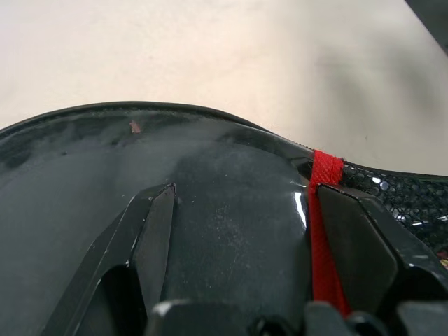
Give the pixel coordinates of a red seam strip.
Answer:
(319, 246)

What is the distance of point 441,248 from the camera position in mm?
94

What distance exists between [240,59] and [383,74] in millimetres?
96

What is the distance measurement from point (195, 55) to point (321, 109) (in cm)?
10.0

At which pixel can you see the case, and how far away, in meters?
(211, 175), 0.114 meters

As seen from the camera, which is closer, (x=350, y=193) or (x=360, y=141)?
(x=350, y=193)

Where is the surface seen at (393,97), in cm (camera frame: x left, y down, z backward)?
(-10.3, -4.4, -16.5)

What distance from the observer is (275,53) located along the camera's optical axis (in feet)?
0.655

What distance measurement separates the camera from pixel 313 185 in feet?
0.356

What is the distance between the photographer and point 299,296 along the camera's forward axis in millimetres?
90

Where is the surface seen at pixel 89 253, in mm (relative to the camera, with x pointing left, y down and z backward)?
(31, 19, -63)

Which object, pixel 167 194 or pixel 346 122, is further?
pixel 346 122

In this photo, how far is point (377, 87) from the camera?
17.2cm

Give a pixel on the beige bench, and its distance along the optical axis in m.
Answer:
(211, 57), 0.200 m

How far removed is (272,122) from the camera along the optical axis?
0.523 feet

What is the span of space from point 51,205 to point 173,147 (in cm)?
5.4

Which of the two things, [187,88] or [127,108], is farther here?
[187,88]

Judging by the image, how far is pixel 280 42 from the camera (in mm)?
207

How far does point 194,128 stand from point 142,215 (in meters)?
0.059

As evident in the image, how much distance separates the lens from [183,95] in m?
0.177
